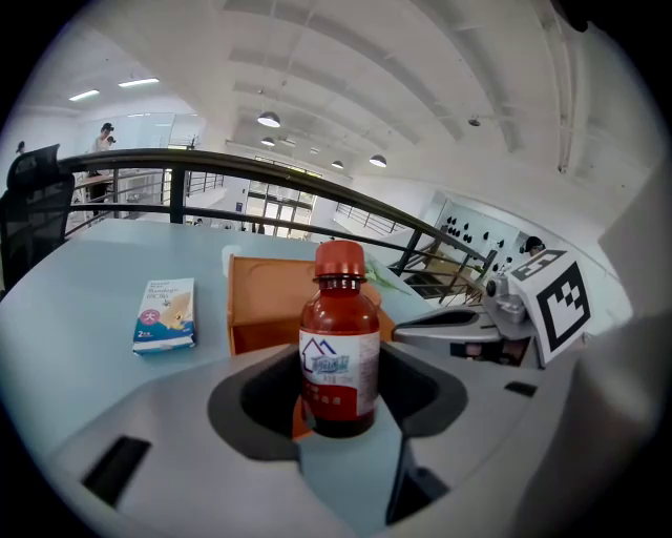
Could you estimate how far pixel (x=253, y=292) is from the camera in centimeters? Number only. 19.8
depth from camera for pixel (x=212, y=142)
Answer in centimeters. Number only. 270.1
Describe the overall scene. A gripper is around a reddish-brown bottle with a red cap above a light blue table, with an orange container behind it and a small blue and white box to the left. A second gripper with a black and white square marker is on the right. Beyond a dark railing is a bright white indoor space with hanging lamps and a person in the background.
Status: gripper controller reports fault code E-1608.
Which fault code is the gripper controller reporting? The gripper controller is reporting fault code E-1608.
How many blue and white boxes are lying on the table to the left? There is one blue and white box on the left side of the table.
Which is nearer in depth, pixel (x=379, y=298) or the bottle at (x=339, y=346)? bottle at (x=339, y=346)
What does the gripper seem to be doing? It seems to be gripping or picking up a bottle from the table.
Say which is nearer to the lens: pixel (x=332, y=168) or pixel (x=357, y=318). pixel (x=357, y=318)
